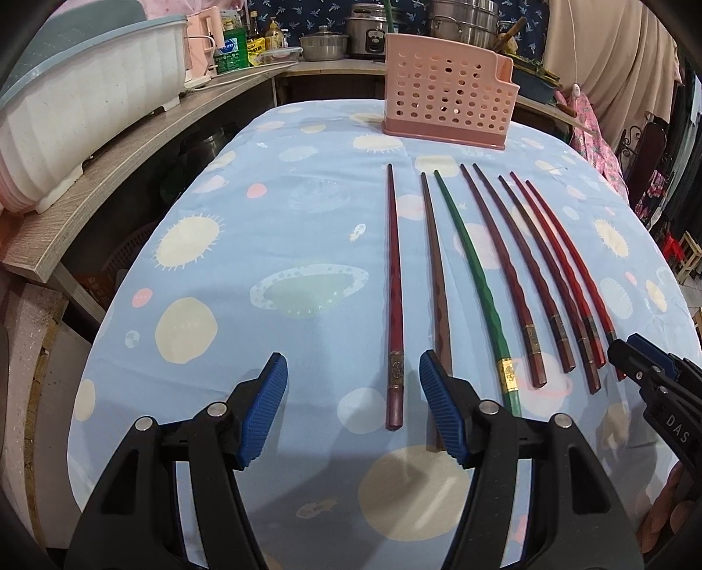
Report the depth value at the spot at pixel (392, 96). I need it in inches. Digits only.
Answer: 11.0
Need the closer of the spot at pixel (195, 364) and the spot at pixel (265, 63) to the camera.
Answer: spot at pixel (195, 364)
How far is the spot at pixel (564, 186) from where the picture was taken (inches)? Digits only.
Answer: 10.3
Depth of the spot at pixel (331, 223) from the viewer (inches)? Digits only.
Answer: 8.0
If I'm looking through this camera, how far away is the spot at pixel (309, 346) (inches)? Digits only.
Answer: 5.6
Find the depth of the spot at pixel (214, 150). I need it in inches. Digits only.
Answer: 20.9
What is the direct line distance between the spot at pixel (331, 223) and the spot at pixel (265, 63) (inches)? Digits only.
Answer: 36.9
